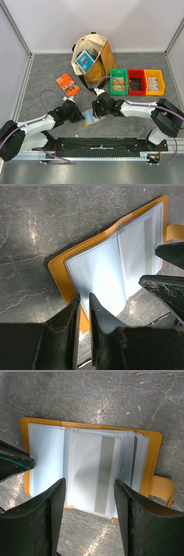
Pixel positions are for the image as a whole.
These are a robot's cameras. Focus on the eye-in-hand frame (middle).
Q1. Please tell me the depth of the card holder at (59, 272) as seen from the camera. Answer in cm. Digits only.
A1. 12.5

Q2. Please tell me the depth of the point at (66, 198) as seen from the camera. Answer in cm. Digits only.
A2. 11.0

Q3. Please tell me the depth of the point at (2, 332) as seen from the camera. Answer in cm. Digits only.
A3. 3.2

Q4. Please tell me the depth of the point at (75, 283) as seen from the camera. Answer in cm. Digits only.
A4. 13.7

